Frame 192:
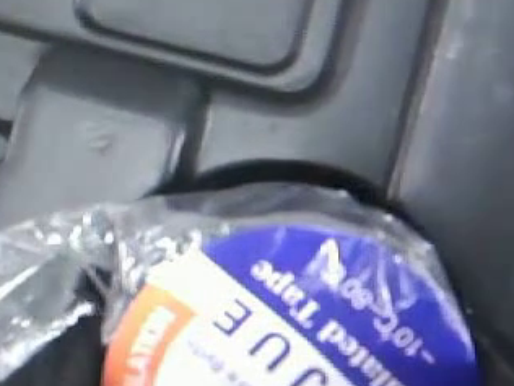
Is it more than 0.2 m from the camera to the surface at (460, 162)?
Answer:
No
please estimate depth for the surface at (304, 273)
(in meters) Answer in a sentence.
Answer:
The depth of the surface at (304, 273) is 0.091 m.
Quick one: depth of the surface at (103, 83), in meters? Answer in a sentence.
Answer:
The depth of the surface at (103, 83) is 0.124 m.
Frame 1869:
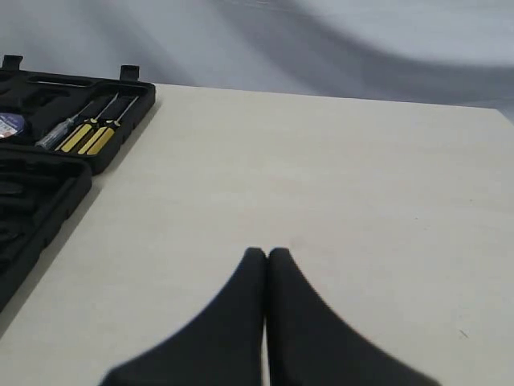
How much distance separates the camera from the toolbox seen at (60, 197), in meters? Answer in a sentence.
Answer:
In camera coordinates, the toolbox seen at (60, 197) has a depth of 0.370 m.
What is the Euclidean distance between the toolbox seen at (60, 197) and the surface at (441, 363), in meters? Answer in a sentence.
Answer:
The distance of the toolbox seen at (60, 197) from the surface at (441, 363) is about 0.343 m.
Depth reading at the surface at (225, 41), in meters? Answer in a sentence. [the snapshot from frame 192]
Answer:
Measured from the camera, the surface at (225, 41) is 0.124 m away.
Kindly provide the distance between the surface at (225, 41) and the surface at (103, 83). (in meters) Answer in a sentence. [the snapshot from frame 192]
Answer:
The segment joining the surface at (225, 41) and the surface at (103, 83) has a length of 0.020 m.
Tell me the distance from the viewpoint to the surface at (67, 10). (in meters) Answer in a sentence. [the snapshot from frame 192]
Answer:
Measured from the camera, the surface at (67, 10) is 0.128 m away.
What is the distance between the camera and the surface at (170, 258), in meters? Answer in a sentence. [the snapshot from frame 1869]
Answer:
Judging by eye, the surface at (170, 258) is 0.352 m from the camera.
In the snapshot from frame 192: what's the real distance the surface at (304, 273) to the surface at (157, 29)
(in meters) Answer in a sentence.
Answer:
The vector from the surface at (304, 273) to the surface at (157, 29) has a length of 0.053 m.
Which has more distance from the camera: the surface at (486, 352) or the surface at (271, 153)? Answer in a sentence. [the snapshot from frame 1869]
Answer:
Of the surface at (271, 153) and the surface at (486, 352), the camera is farther from the surface at (271, 153).
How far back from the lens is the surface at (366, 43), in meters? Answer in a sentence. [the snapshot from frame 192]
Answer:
The surface at (366, 43) appears at a camera distance of 0.118 m.
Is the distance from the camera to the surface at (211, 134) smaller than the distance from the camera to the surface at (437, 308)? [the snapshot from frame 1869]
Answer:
No
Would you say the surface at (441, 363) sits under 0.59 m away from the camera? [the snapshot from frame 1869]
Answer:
Yes
